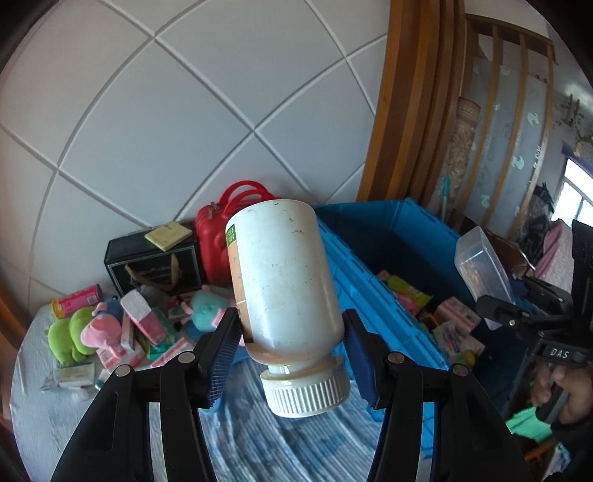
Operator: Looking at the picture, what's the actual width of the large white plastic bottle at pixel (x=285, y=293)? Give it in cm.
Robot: roughly 4.4 centimetres
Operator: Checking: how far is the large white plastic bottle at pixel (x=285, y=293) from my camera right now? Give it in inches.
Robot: It's 3.7 inches away.
